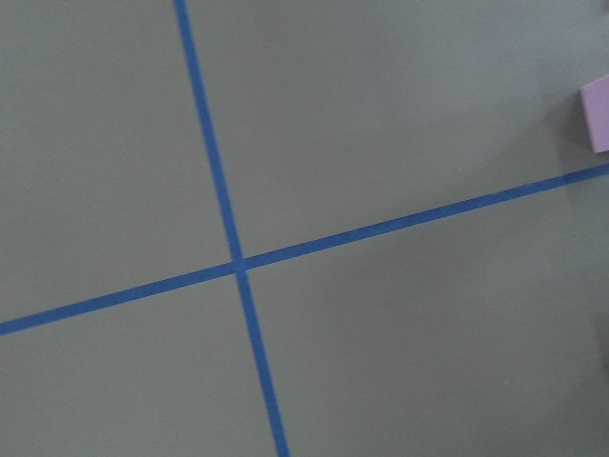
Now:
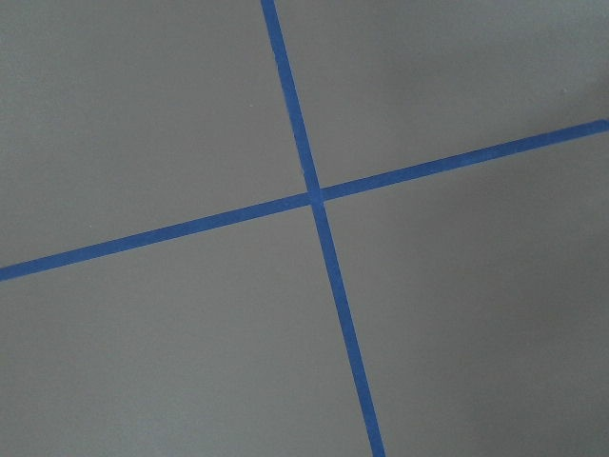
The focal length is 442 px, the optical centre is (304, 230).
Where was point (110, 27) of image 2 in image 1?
[51, 114]
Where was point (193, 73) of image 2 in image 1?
[127, 156]
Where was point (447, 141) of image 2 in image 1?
[358, 214]
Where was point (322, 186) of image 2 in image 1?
[245, 256]
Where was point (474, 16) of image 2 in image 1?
[377, 106]
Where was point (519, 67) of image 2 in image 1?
[418, 149]
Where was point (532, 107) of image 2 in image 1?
[431, 183]
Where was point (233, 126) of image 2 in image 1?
[163, 202]
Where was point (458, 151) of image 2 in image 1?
[367, 223]
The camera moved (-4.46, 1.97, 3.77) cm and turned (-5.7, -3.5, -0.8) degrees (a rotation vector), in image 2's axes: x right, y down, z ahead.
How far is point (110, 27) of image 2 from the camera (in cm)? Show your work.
Same point in image 1: (51, 114)
Lens distortion: small
With the camera's turn undone = (51, 114) rotated by (5.7, 3.5, 0.8) degrees = (80, 67)
Parallax in y = 67 - 27 = 40 px
Pixels from centre = 67 - 230 = -163 px
Depth = (focal length * move down - pixels from centre * move ahead) / parallax = (442 * 1.97 - (-163) * 3.77) / 40 = (870.74 - (-614.51)) / 40 = 1485.25 / 40 = 37.1 cm
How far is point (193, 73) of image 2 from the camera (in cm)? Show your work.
Same point in image 1: (127, 156)
Lens distortion: small
With the camera's turn undone = (127, 156) rotated by (5.7, 3.5, 0.8) degrees = (155, 110)
Parallax in x = 155 - 193 = -38 px
Pixels from centre = 155 - 304 = -149 px
Depth = (focal length * move right - pixels from centre * move ahead) / parallax = (442 * (-4.46) - (-149) * 3.77) / (-38) = (-1971.32 - (-561.73)) / (-38) = -1409.59 / (-38) = 37.1 cm
